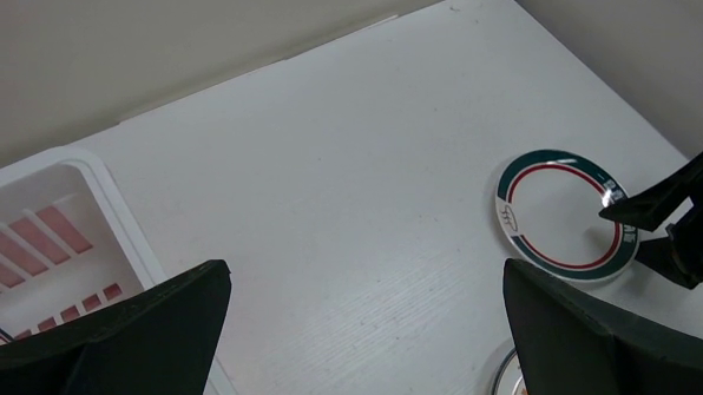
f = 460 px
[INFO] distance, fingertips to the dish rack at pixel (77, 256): 394 millimetres.
